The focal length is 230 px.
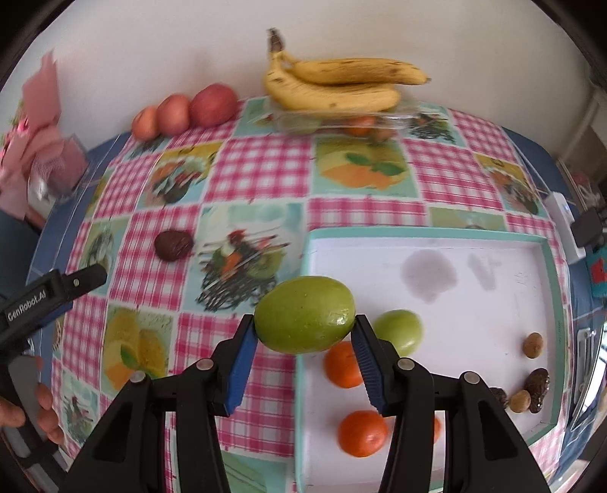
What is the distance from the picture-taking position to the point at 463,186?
22.5cm

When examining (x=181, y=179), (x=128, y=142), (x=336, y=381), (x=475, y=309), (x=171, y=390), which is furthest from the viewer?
(x=128, y=142)

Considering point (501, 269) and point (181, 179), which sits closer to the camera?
point (501, 269)

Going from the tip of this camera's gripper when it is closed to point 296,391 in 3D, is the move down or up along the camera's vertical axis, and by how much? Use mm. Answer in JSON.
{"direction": "down", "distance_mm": 56}

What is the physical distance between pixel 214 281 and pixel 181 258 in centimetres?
5.3

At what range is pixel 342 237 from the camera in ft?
0.657

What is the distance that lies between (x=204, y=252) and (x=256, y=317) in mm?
147

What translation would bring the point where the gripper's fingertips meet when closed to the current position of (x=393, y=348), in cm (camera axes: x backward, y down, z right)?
(4.5, -0.1, 3.6)

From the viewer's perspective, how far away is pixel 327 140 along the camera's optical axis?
275mm

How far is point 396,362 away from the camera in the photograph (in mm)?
75

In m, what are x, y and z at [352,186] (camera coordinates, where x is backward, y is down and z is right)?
(-0.235, -0.079, 0.053)

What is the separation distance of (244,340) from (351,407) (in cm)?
12.8

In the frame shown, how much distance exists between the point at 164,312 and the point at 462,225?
33.0 cm

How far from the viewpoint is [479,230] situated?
0.175 metres

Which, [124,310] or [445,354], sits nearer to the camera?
[445,354]

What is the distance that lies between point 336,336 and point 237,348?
0.045 m

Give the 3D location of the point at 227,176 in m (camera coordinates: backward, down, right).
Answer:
(-0.262, -0.104, -0.091)

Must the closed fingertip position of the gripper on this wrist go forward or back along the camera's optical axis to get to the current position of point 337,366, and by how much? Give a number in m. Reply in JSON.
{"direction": "forward", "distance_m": 0.021}

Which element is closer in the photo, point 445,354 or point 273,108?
point 445,354

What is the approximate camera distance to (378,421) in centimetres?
13.2

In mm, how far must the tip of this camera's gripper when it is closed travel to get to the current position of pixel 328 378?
58

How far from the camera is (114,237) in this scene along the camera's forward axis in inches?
10.03

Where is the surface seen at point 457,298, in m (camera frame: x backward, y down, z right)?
(-0.183, 0.035, 0.146)

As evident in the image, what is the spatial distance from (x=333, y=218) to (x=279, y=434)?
0.208 m

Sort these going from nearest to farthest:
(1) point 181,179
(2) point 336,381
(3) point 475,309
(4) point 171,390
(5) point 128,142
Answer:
(4) point 171,390 → (2) point 336,381 → (3) point 475,309 → (1) point 181,179 → (5) point 128,142

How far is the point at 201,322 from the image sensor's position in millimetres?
202

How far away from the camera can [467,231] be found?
0.178 metres
